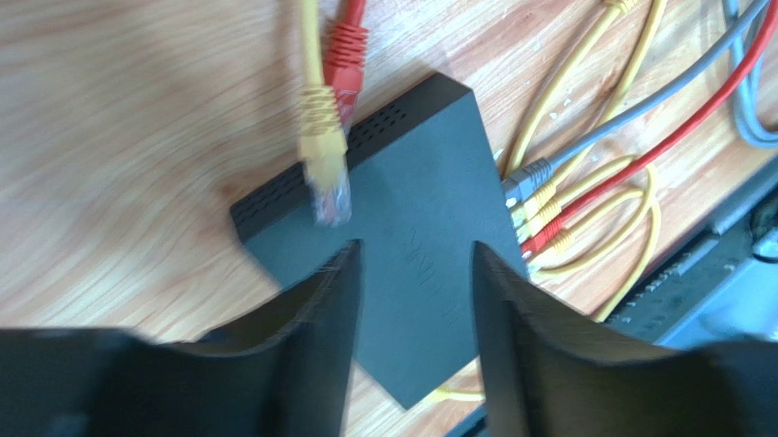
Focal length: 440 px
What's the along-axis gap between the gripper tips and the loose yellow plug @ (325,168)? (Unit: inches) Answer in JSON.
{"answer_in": 0.6}
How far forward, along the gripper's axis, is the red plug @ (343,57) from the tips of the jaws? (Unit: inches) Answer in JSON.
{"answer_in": 2.0}
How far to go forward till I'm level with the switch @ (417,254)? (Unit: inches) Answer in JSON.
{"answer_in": 0.9}
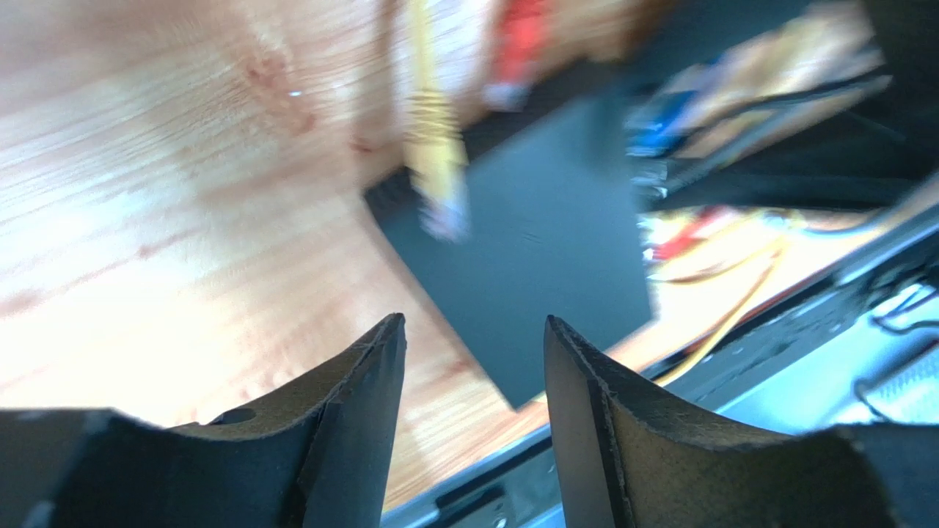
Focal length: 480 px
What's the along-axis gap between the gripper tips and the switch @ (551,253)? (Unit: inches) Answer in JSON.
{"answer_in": 2.3}
